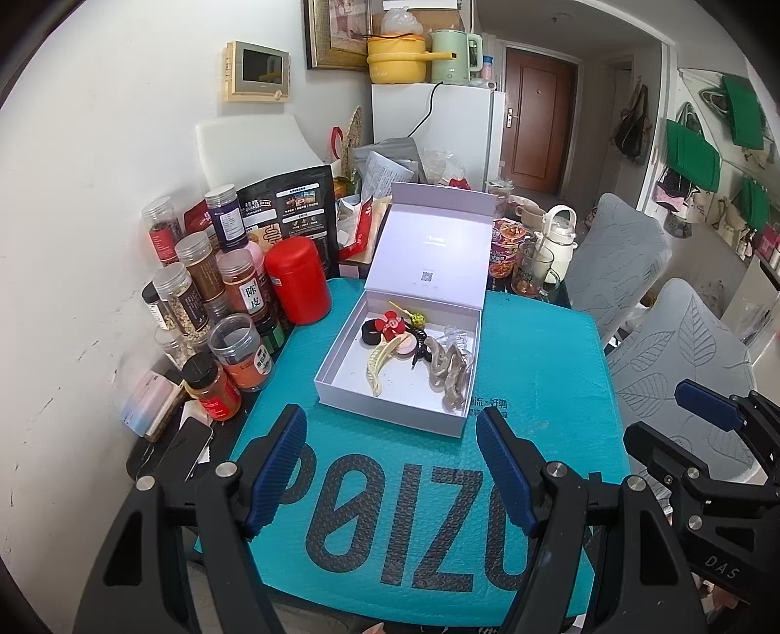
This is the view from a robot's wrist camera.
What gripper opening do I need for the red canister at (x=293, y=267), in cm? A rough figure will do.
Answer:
~10 centimeters
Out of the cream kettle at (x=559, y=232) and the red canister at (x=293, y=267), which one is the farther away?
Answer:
The cream kettle
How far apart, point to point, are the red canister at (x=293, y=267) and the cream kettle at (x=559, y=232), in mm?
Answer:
~572 millimeters
